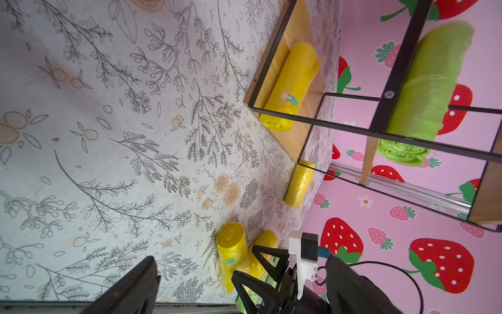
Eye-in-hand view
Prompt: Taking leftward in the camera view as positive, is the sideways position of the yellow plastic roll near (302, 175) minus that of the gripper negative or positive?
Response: Negative

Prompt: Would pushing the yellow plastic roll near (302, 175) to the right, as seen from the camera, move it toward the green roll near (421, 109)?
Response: Yes

